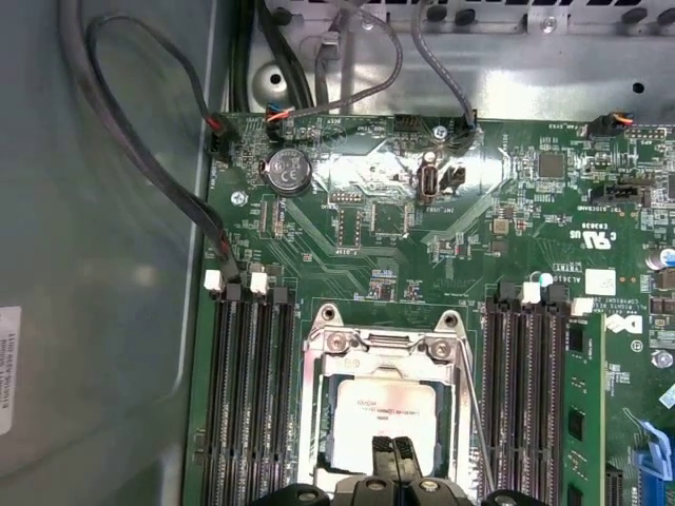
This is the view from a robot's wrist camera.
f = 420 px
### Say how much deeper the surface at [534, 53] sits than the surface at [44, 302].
Something like 106 mm.

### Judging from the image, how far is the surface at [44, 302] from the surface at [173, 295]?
About 74 mm.

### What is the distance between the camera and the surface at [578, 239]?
190 mm or so.

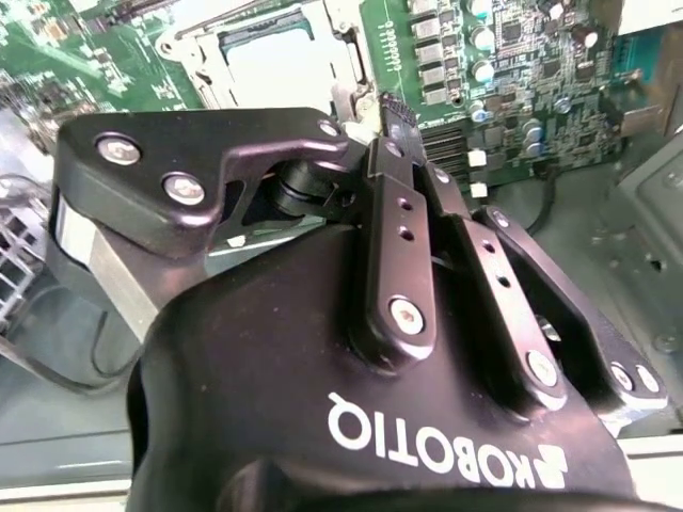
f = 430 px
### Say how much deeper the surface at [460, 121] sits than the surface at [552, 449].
Something like 150 mm.

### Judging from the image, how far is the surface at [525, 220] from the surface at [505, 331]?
About 172 mm.

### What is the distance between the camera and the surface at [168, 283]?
69 mm or so.

